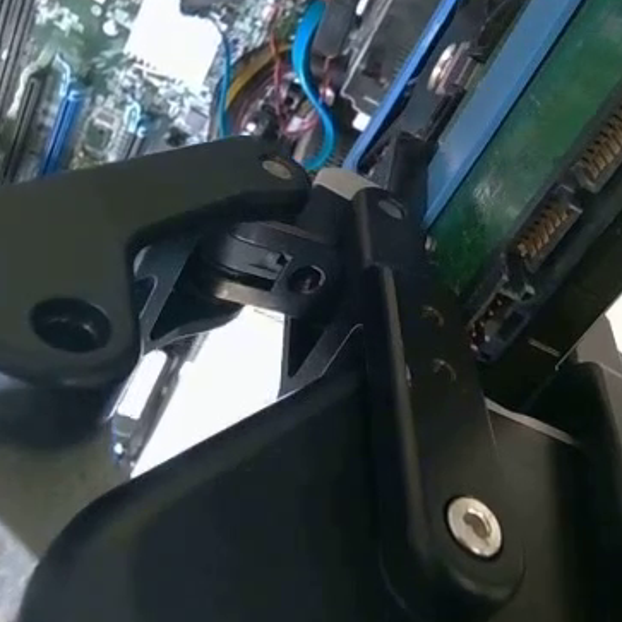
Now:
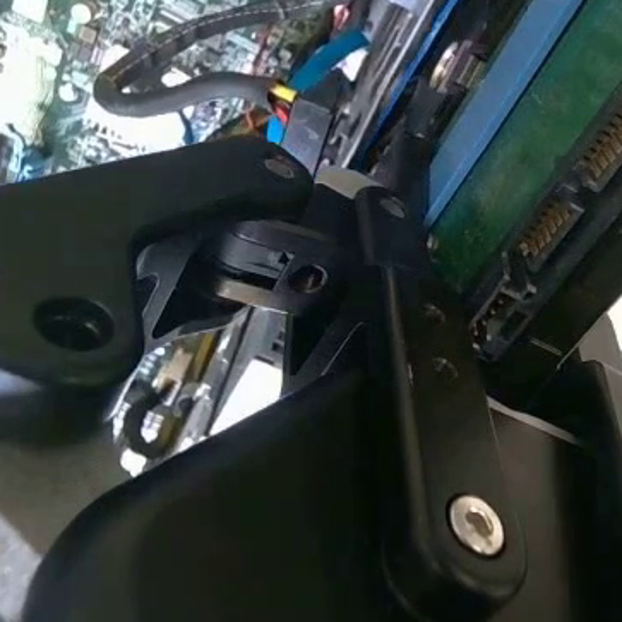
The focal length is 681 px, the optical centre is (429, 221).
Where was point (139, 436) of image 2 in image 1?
hidden
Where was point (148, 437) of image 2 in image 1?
hidden
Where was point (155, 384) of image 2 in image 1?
hidden
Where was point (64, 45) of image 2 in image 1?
out of view
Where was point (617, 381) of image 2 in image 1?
on the gripper
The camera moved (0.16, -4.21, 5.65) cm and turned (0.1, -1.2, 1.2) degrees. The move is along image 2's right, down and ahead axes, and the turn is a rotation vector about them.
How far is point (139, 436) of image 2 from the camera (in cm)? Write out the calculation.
Same point in image 1: hidden, so can't triangulate
Depth ≈ 37.6 cm
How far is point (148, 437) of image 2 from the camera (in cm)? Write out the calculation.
Same point in image 1: hidden, so can't triangulate
Depth ≈ 37.7 cm
